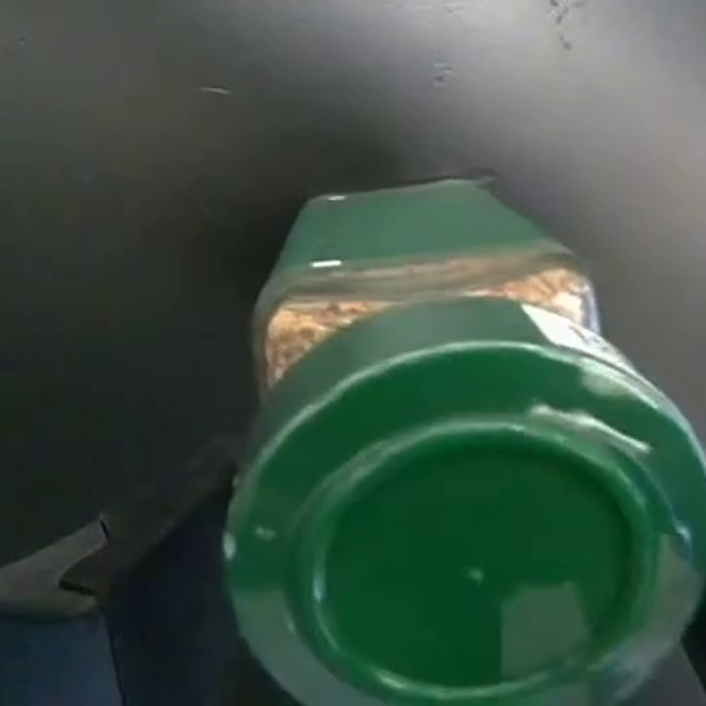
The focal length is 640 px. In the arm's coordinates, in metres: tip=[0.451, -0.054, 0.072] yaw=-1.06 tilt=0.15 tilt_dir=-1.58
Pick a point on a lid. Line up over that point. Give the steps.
Lid: pixel (473, 520)
Spot straight below the gripper: (438, 470)
Offset right in the image ≈ -0.005 m (measured in the arm's xy plane; from this camera angle, the point appears right of the landing spot)
Offset up in the image ≈ 0.021 m (measured in the arm's xy plane; from this camera angle, the point appears below the landing spot)
Image right, in the arm's axes = (cos(yaw), sin(yaw)) = (cos(-1.06), sin(-1.06)) = (0.489, -0.872)
Image up, in the arm's axes = (-sin(yaw), cos(yaw)) = (0.872, 0.489)
Move = offset right · image right + offset up · image up = -0.005 · (0.489, -0.872) + 0.021 · (0.872, 0.489) = (0.016, 0.015) m
New position = tip + move = (0.451, -0.054) + (0.016, 0.015) = (0.467, -0.039) m
Distance to move = √(0.016² + 0.015²) = 0.022 m
Lined up before the move (within 0.02 m)? 0.022 ≥ 0.02, so no
